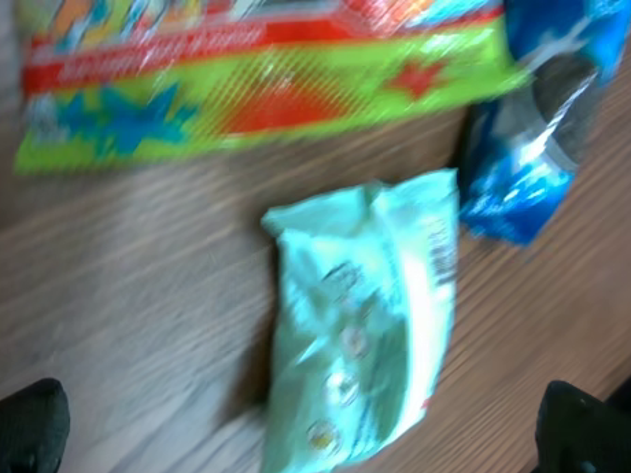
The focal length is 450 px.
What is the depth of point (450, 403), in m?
0.25
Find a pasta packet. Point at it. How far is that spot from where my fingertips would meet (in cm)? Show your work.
Where the fingertips would meet: pixel (291, 405), depth ≈ 9.5 cm
Pasta packet: pixel (165, 77), depth ≈ 12.0 cm
Ahead = object depth - fingertip depth = 12.0 - 9.5 = 2.5 cm
Right of the fingertips ≈ -3.5 cm
Down from the fingertips ≈ -8.0 cm
Distance = sqrt(ahead^2 + right^2 + down^2) = sqrt(2.5^2 + (-3.5)^2 + (-8.0)^2) = 9.1 cm
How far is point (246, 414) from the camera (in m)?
0.18
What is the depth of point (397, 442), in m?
0.23
